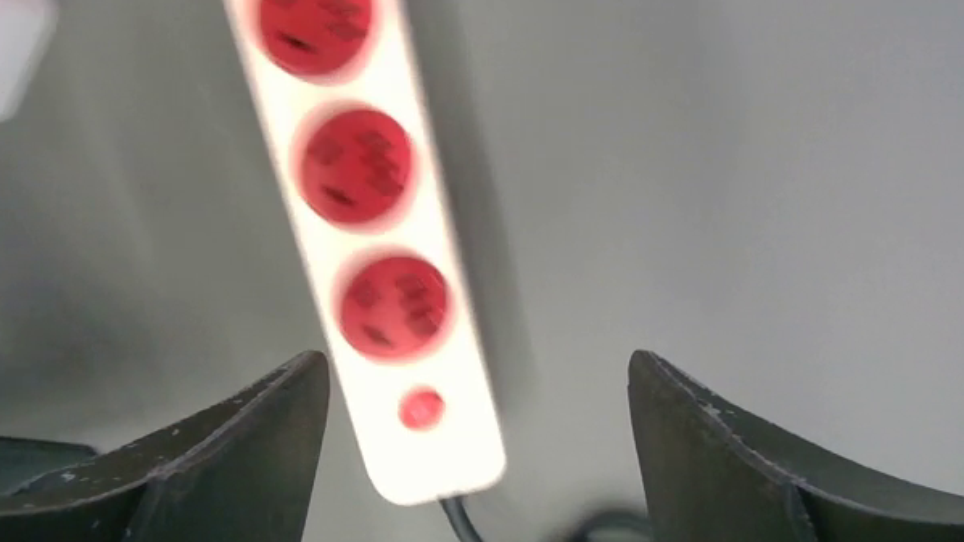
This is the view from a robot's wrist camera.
Question: Which side of the white power strip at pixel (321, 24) would you tap to send it toward the middle of the picture, right or left?
Answer: Left.

Question: Is the white power strip inside a full-height crop that spans from the image's left edge to the gripper?
Answer: Yes.

